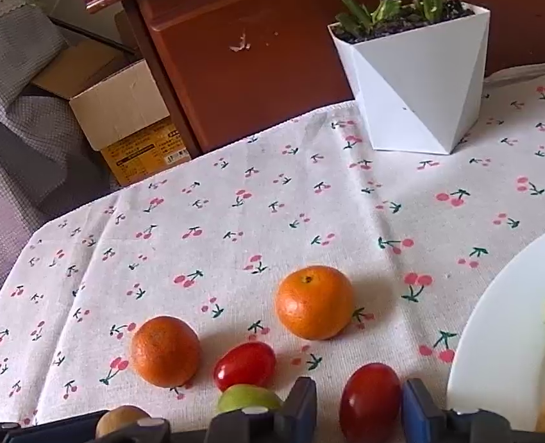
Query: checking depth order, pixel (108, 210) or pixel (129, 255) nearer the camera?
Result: pixel (129, 255)
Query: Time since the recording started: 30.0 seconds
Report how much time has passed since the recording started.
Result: 30.0 seconds have passed since the recording started.
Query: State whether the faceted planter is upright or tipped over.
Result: The planter is standing upright.
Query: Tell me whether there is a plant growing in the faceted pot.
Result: Yes, there is.
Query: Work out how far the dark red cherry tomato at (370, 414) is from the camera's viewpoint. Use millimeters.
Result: 143 mm
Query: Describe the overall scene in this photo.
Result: A table covered with a white cloth with a cherry pattern holds two orange fruits, two small red fruits, a green one and part of a white plate. A white faceted planter stands towards the back of the table. Behind it are a reddish-brown piece of furniture and a cardboard box, with dark gripper parts along the bottom edge.
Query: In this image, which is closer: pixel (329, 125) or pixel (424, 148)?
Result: pixel (424, 148)
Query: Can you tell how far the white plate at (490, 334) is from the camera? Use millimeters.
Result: 153 mm
